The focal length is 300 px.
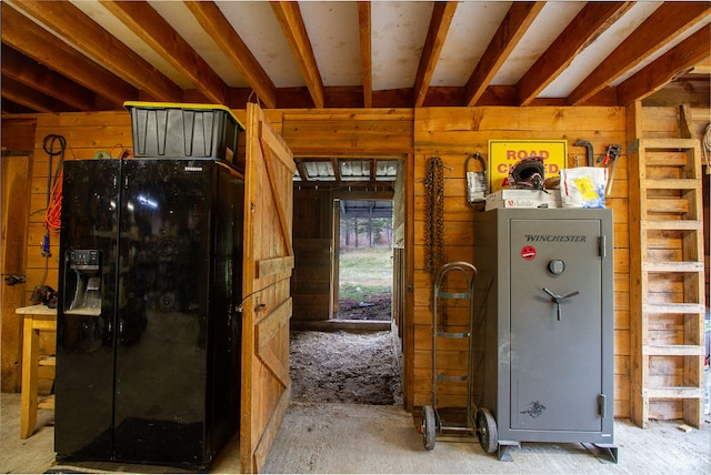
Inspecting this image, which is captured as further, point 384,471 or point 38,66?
point 38,66

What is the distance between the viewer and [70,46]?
6.82ft

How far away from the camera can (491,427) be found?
77.1 inches

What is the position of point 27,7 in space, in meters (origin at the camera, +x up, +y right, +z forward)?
(1.18, -1.68, 1.53)

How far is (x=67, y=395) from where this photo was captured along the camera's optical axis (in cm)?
185

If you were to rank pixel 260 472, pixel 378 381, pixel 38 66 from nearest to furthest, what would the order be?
pixel 260 472
pixel 38 66
pixel 378 381

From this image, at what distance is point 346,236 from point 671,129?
30.6 ft

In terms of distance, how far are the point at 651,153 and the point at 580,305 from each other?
1.58 meters

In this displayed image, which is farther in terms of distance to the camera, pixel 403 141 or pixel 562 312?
pixel 403 141

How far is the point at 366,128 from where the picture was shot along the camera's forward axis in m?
2.64

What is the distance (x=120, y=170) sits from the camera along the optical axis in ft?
6.04

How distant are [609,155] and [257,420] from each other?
3.26m

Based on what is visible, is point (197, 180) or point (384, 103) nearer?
point (197, 180)

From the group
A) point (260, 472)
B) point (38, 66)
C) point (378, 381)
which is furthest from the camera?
point (378, 381)

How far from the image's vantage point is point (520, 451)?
6.86 ft

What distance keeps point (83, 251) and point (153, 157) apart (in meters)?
0.72

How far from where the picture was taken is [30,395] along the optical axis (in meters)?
2.10

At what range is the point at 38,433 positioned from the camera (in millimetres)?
2174

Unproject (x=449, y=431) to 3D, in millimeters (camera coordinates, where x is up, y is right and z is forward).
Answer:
(-1444, 699, 2238)

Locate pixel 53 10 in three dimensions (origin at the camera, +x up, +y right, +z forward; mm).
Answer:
(1223, -1624, 1617)

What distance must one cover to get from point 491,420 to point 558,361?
0.59m

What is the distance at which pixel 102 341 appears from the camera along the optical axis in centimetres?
184

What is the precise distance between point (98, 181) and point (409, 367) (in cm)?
264
